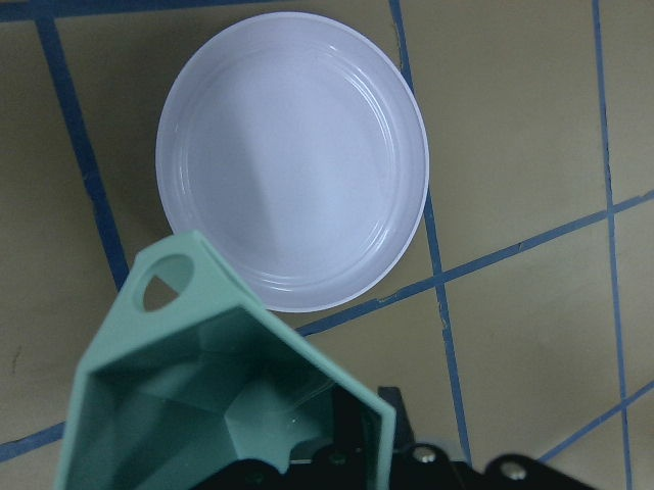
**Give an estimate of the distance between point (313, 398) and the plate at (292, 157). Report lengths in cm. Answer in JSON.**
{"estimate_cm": 19}

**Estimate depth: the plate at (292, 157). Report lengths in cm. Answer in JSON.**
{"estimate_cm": 34}

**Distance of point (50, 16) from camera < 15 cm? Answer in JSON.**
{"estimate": false}

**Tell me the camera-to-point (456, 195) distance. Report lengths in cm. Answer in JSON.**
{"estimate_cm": 41}

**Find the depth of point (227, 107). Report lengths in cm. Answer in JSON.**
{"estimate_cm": 31}

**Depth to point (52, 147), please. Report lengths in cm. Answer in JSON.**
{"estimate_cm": 27}

